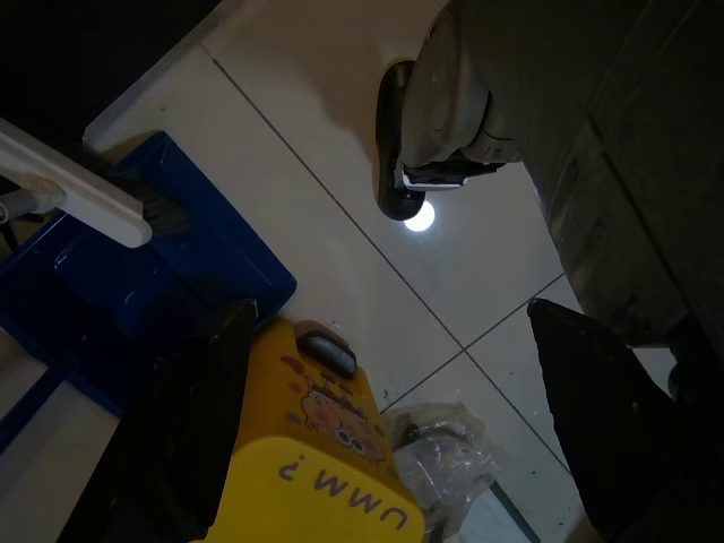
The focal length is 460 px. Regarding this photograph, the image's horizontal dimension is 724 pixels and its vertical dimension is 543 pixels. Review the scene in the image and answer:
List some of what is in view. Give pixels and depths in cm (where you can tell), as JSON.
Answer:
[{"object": "clear bag", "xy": [447, 454]}, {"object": "blue crate", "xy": [137, 260]}, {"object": "yellow pack", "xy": [329, 464], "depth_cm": 45.5}]

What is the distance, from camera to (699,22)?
0.327 ft

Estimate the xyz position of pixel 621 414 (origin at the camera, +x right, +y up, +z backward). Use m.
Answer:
(0.041, -0.024, -0.076)

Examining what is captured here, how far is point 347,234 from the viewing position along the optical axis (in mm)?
658

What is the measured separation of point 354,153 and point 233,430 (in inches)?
22.15

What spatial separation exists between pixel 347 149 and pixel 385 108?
79 millimetres

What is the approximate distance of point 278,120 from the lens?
0.606 meters

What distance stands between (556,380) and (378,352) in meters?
0.619

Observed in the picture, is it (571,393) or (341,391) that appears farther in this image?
(341,391)

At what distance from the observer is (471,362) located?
732 mm

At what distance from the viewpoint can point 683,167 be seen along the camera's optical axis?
0.104m

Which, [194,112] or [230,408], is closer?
[230,408]

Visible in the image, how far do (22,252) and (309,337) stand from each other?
35.0cm

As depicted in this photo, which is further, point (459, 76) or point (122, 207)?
point (122, 207)

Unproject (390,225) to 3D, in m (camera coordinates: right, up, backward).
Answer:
(0.030, 0.061, -0.655)

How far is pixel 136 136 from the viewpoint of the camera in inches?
22.90

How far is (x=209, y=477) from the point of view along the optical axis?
0.082m

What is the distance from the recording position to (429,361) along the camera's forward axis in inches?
28.63
